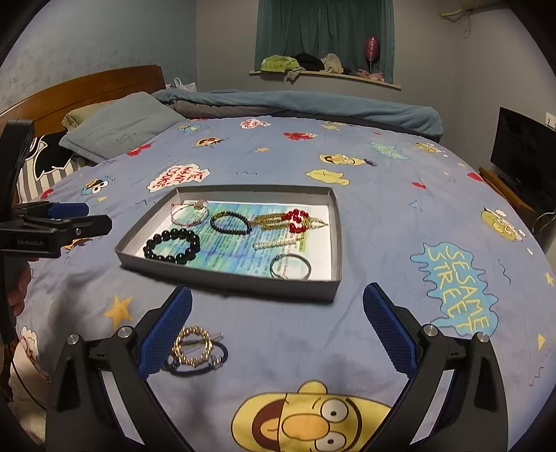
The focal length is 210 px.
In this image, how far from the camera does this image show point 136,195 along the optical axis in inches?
16.63

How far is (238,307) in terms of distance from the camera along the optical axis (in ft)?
0.674

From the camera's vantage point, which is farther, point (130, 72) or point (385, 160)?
point (130, 72)

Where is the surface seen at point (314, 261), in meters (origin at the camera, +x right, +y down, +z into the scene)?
(0.048, 0.041, 0.254)

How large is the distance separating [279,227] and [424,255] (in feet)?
0.718

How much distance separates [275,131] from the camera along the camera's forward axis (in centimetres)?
80.3

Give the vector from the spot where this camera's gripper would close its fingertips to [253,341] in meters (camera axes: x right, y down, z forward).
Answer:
(-0.021, 0.067, 0.045)

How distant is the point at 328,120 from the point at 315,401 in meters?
1.186

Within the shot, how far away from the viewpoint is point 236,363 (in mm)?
158

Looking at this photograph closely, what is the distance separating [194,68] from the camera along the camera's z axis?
1816 millimetres

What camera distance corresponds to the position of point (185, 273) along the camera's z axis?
0.713ft

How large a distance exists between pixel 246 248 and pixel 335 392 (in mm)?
205

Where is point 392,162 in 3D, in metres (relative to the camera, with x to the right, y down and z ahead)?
(0.345, -0.193, 0.542)

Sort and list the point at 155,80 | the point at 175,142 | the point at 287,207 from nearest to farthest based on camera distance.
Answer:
the point at 287,207 → the point at 175,142 → the point at 155,80

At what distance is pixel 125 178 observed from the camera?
0.504 m

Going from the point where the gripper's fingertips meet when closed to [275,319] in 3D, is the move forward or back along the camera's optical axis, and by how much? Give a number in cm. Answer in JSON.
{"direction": "forward", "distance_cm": 6.3}

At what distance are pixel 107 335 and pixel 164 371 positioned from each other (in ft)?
0.316

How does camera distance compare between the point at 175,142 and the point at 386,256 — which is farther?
the point at 175,142

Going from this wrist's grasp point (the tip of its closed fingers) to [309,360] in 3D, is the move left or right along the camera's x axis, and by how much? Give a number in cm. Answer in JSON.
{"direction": "right", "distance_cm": 2.9}

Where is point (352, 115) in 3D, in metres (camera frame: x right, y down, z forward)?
(0.411, -0.596, 0.977)

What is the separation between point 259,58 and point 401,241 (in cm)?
238.4

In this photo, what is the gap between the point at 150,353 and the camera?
61mm

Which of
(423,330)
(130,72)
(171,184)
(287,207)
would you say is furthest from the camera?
(130,72)

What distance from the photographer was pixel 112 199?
0.415 metres

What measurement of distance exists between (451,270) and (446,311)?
0.071m

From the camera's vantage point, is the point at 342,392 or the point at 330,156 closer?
the point at 342,392

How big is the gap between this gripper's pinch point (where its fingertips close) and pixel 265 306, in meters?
0.088
